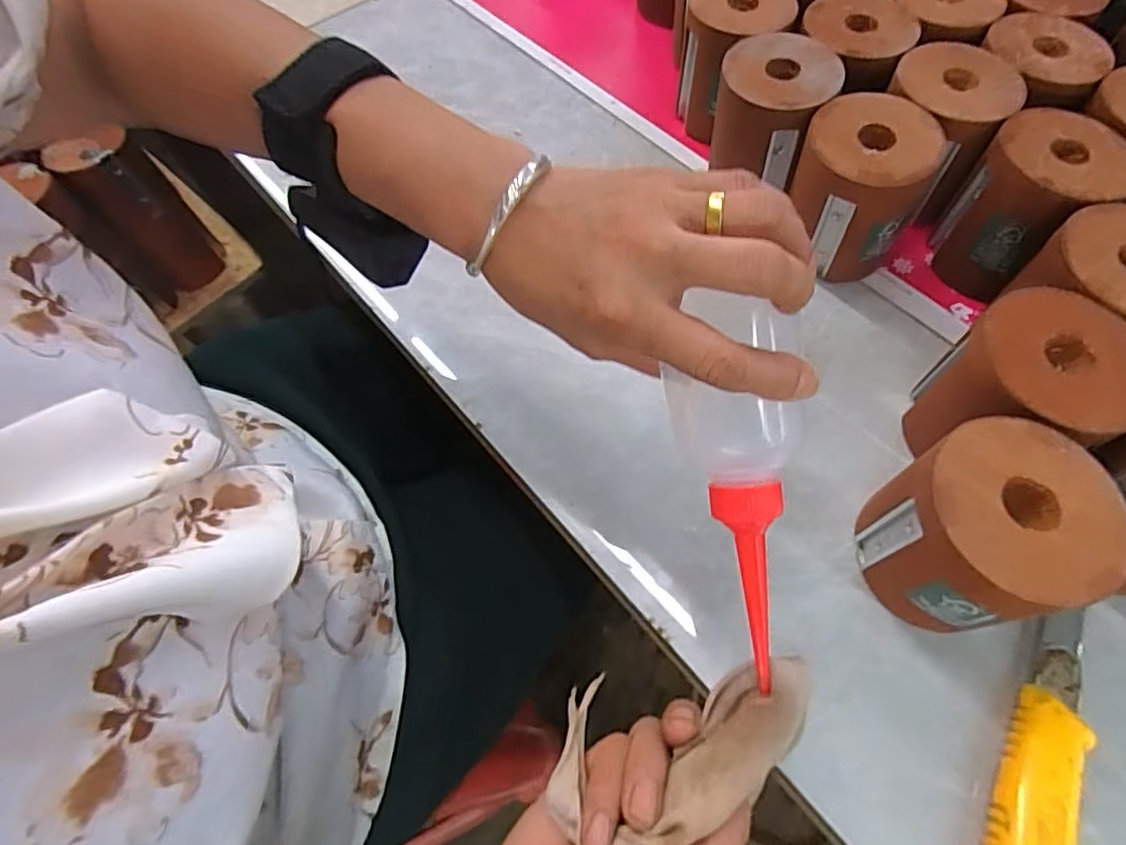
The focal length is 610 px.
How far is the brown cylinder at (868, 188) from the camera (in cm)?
41.2
